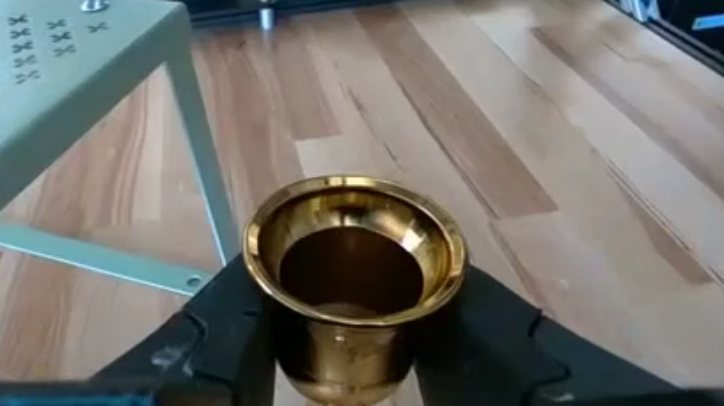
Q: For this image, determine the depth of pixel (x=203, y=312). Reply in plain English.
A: It's roughly 8 cm from the lens.
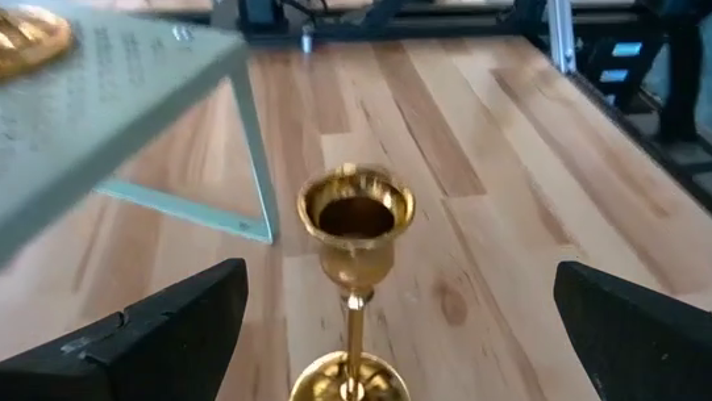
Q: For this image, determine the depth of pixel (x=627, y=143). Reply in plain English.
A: It's roughly 42 cm from the lens.
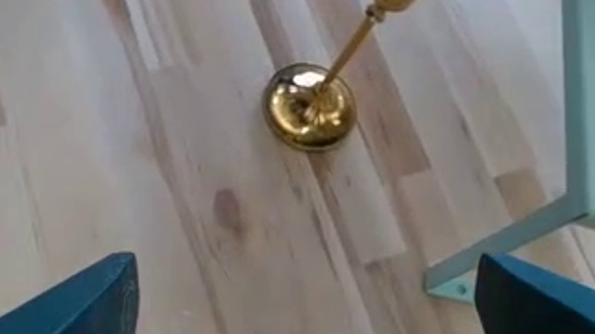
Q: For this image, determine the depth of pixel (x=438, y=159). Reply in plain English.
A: It's roughly 44 cm from the lens.
